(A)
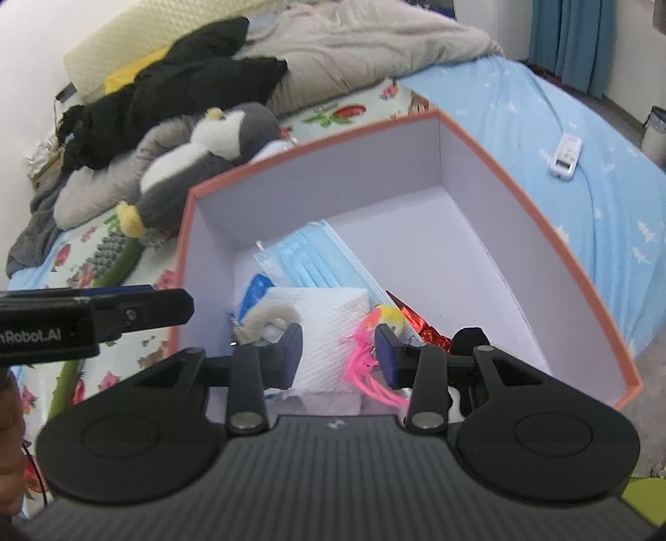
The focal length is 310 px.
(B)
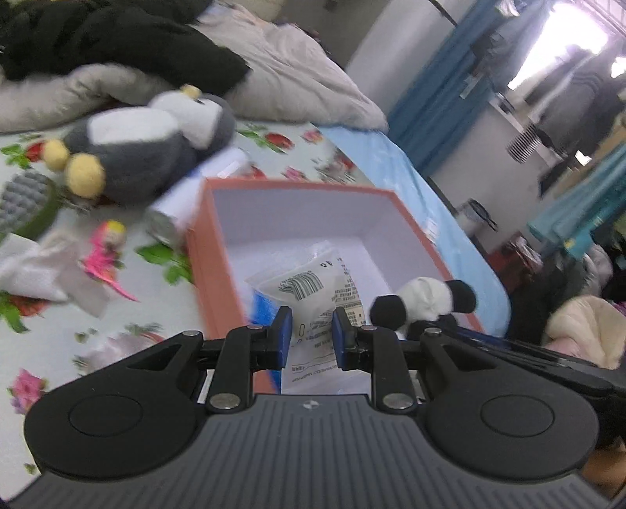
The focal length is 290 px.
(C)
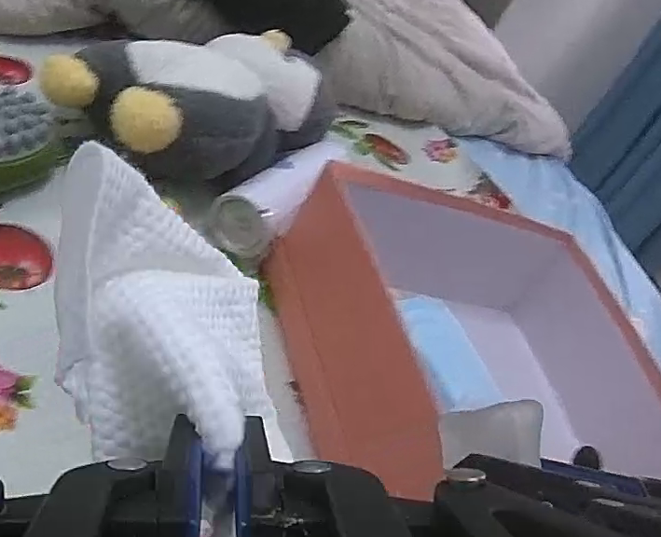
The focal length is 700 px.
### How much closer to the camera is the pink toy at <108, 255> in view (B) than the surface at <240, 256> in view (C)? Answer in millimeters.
306 mm

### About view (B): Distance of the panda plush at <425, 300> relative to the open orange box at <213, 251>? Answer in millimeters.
about 191 mm

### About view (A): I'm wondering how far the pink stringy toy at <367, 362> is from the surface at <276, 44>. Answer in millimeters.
about 868 mm

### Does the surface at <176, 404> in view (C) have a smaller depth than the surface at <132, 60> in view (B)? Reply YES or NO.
YES

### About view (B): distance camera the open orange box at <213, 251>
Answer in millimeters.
about 265 mm

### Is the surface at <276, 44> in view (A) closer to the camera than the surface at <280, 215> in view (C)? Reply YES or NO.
NO

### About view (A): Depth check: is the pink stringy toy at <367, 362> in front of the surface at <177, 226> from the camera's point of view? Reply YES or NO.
YES

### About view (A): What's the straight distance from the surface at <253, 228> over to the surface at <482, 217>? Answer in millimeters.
about 276 mm

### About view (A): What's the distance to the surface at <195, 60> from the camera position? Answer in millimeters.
about 639 mm

